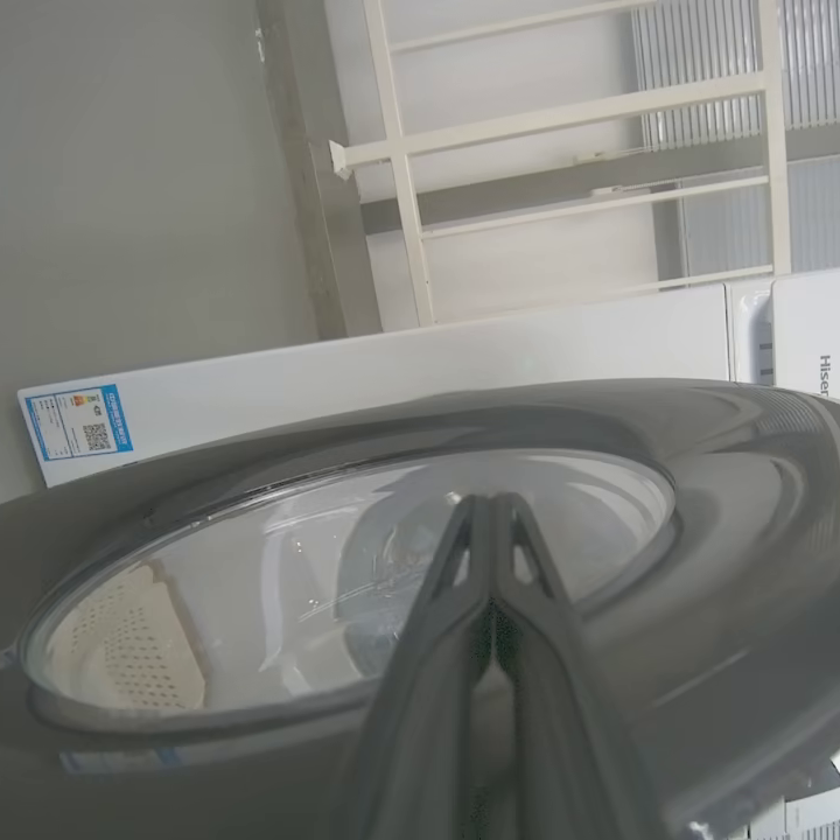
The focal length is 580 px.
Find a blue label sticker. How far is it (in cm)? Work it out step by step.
Pixel: (79, 421)
Opposite edges: (74, 391), (84, 456)
Size in pixels = √((84 - 74)² + (456 - 391)²) = 66 px
True size ≈ 6.6 cm
Distance = focal length × true size / size in pixels = 580 × 6.6 / 66 = 58.0 cm
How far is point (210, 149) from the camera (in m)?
0.846
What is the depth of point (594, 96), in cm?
112.8
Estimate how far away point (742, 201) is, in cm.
115.9
